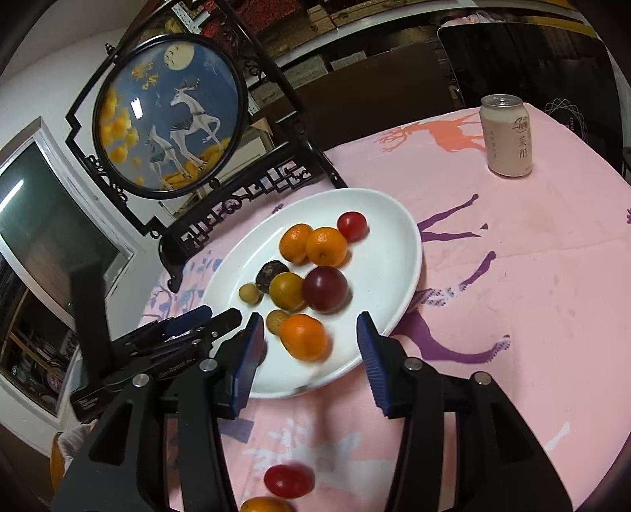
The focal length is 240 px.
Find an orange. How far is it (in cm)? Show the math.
Position in the image: (303, 334)
Edge pixels: (281, 326), (327, 349)
Size in pixels = √((327 - 281)² + (349 - 326)²) = 51 px
Physical size ≈ 4.0 cm
Depth = focal length × physical size / size in pixels = 240 × 4.0 / 51 = 18.8 cm
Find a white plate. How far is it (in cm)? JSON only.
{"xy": [382, 271], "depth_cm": 21.2}
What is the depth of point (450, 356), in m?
0.139
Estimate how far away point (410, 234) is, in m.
0.193
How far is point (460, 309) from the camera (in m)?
0.156
